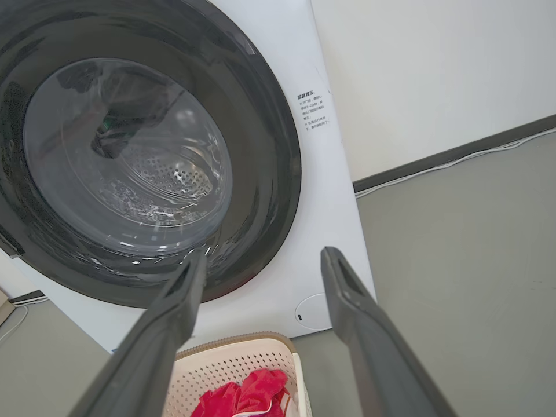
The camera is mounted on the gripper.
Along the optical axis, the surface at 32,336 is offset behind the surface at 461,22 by 30.2 cm.
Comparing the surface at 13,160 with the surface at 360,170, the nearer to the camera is the surface at 13,160.
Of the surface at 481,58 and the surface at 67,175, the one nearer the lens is the surface at 67,175.
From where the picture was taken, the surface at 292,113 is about 37.7 cm away.
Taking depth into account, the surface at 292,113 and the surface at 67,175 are 36.5 cm apart.
